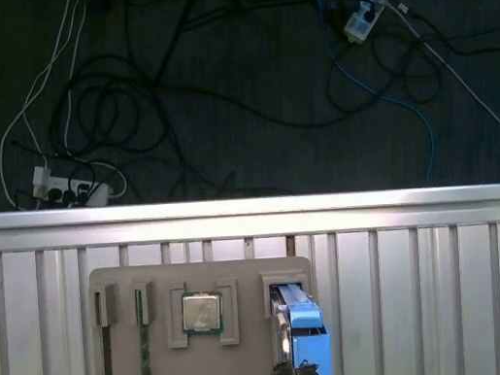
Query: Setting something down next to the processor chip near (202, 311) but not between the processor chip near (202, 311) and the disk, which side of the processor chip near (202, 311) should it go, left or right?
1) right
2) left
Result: 2)
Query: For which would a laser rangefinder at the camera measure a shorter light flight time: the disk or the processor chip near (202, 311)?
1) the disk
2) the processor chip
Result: 1)
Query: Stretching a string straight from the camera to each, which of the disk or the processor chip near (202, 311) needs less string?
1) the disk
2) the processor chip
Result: 1)
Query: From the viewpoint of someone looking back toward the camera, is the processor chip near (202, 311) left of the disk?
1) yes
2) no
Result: 2)
